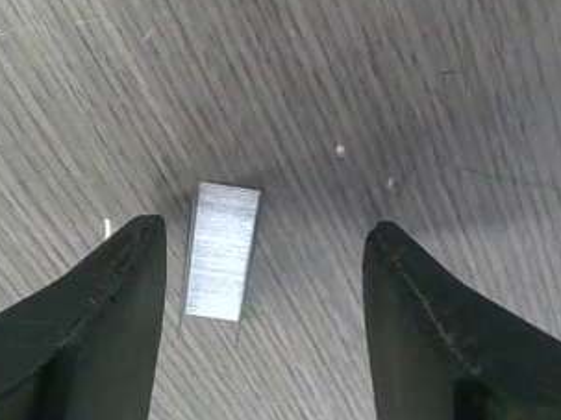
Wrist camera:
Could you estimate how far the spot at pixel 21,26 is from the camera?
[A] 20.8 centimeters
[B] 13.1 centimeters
[B]

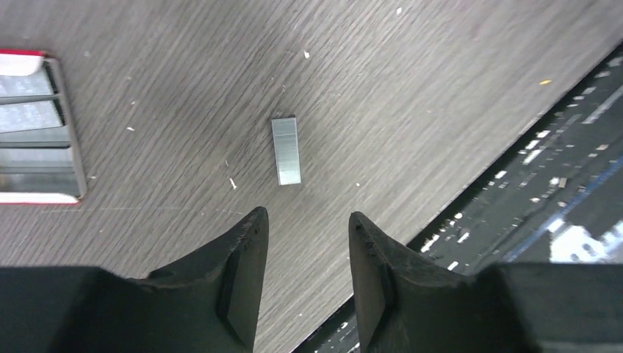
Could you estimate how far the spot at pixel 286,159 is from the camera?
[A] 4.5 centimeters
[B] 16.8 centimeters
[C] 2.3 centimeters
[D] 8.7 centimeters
[B]

